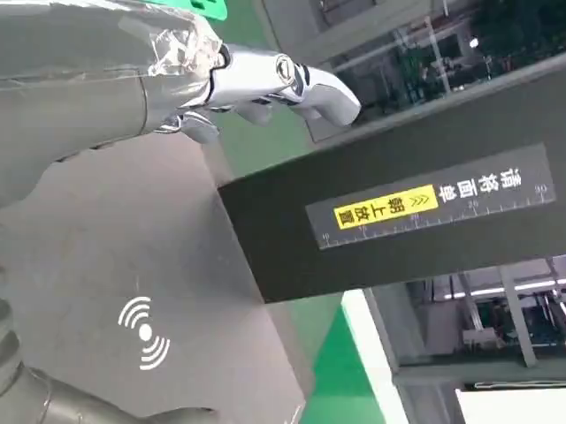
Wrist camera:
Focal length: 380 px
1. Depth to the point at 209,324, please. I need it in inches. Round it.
14
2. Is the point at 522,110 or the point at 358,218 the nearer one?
point at 522,110
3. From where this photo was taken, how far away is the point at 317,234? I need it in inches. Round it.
15
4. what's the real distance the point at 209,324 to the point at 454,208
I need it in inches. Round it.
10
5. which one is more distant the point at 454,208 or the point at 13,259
point at 454,208
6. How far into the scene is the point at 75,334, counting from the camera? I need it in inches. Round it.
9
